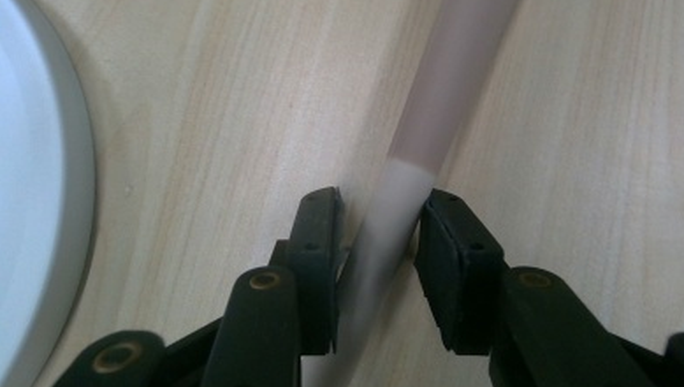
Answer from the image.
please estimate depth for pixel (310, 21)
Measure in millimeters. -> Pixel (310, 21) sits about 127 millimeters away.
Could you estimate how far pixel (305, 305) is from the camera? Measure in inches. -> Somewhere near 2.9 inches.
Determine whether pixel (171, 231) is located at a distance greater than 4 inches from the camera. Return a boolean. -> True
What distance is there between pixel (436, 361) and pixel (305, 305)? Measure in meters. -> Close to 0.058 meters.
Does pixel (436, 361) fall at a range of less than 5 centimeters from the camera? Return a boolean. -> False
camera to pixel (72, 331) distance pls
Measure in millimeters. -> It's 118 millimeters away.
